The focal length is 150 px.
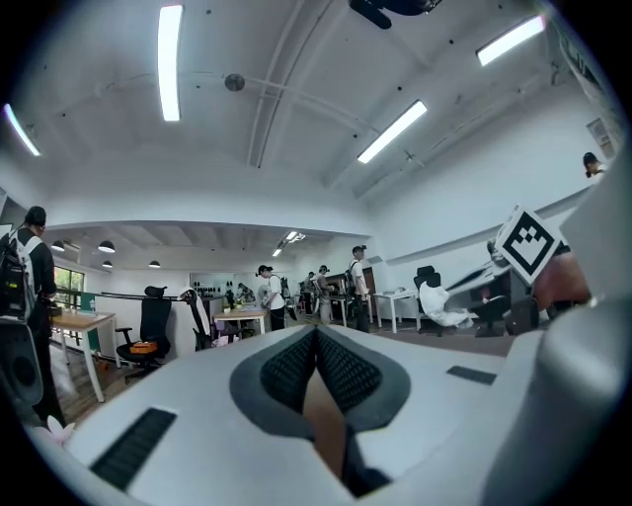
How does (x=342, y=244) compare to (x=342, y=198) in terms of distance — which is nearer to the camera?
(x=342, y=198)

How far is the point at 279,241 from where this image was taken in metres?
5.118

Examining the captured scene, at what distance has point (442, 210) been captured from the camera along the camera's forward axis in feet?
7.373

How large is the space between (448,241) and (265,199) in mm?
3477

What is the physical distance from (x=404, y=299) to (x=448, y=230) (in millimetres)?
1778

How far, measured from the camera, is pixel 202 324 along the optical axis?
1233mm

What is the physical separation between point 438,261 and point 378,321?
1887mm

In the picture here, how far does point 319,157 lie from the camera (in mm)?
2682

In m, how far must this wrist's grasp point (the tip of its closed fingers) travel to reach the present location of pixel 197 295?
1.808

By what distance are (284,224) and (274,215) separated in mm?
251

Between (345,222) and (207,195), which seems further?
(345,222)

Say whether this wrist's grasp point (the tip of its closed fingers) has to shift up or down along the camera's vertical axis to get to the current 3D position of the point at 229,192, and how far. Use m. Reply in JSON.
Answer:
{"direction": "up", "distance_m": 1.099}

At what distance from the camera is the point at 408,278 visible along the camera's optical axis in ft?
9.984

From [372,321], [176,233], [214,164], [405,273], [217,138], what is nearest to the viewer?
[217,138]

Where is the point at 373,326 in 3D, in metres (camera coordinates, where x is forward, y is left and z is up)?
(3.215, -1.403, -1.774)

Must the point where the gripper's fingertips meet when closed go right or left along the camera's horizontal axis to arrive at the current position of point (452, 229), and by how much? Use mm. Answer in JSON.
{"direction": "right", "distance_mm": 2490}

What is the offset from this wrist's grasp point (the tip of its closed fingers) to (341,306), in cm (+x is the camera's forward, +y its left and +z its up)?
(433.1, -80.4, -163.9)

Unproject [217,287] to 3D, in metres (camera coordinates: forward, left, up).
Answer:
(4.668, 3.442, -1.226)

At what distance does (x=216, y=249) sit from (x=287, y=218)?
12.586ft

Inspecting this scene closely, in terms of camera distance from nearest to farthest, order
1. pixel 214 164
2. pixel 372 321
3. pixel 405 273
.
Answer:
pixel 214 164 < pixel 405 273 < pixel 372 321

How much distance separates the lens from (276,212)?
2599 mm

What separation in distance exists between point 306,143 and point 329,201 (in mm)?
1299

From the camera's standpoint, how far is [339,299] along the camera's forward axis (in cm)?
360.5

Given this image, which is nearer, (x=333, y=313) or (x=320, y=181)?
(x=320, y=181)

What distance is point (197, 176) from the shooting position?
203.4cm

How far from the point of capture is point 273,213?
2.564m

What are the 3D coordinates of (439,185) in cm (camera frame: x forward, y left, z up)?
(221.9, -239.1, 129.0)
